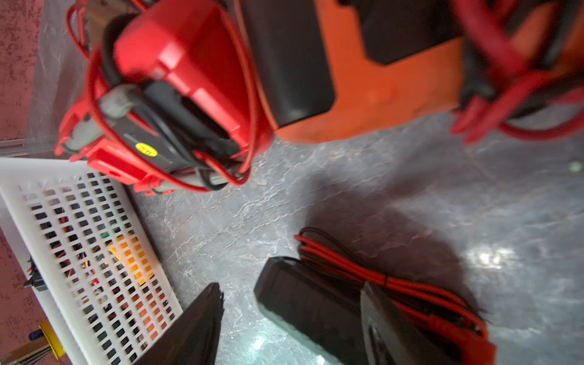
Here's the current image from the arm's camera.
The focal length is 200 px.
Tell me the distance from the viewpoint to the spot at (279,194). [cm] 16.2 centimeters
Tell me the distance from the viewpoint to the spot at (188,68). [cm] 7.7 centimeters
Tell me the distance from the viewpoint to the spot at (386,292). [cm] 12.7 centimeters
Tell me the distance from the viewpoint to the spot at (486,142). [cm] 9.3 centimeters
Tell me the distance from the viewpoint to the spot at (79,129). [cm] 11.2 centimeters
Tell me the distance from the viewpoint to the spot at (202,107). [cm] 8.9 centimeters
